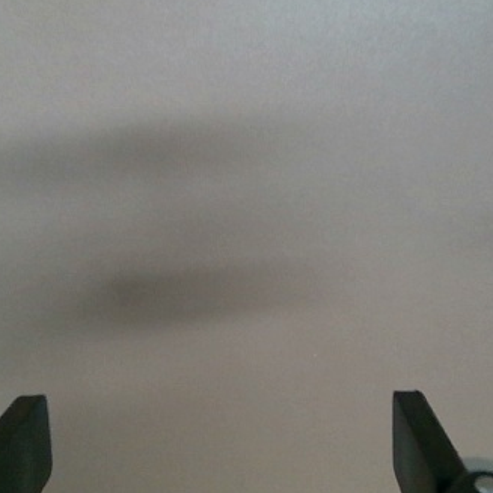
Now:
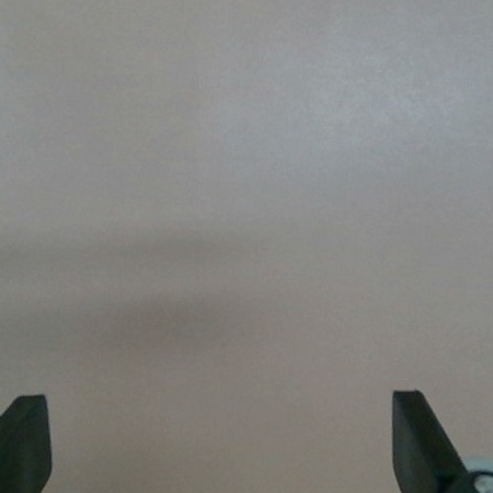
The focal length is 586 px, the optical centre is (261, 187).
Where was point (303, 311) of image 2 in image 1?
[301, 291]
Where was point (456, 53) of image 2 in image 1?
out of view
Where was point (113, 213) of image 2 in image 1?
out of view
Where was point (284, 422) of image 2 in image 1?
[283, 466]
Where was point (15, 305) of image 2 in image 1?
out of view
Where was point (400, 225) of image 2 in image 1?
[465, 128]
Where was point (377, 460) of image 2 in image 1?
out of view
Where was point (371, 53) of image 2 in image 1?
out of view
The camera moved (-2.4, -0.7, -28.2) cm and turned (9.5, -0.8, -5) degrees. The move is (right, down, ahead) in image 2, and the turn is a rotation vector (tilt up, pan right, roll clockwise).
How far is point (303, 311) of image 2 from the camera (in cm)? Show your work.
Match in image 1: (301, 291)
Lens distortion: small
Corrected for the turn = (301, 291) rotated by (-9.5, 0.8, 5) degrees = (297, 399)
Shift in y = 399 - 311 = 88 px
Pixels from centre = 399 - 187 = 212 px
Depth = (focal length * move down - pixels from centre * move ahead) / shift = (586 * (-0.7) - 212 * (-28.2)) / 88 = (-410.2 - (-5978.4)) / 88 = 5568.2 / 88 = 63.3 cm
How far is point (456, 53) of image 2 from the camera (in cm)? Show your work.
Match in image 1: out of view, so can't triangulate
Estimated depth: about 60.7 cm
